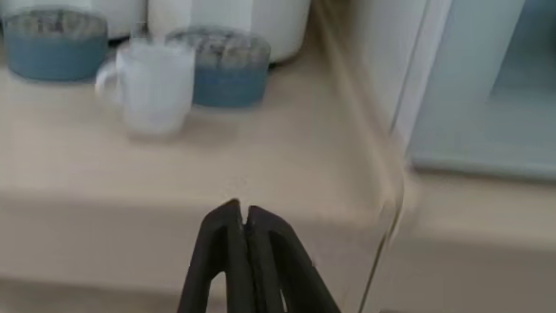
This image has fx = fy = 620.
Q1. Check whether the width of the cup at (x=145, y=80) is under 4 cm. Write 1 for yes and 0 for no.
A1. 0

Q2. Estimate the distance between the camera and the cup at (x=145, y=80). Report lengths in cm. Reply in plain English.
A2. Depth: 56.0 cm.

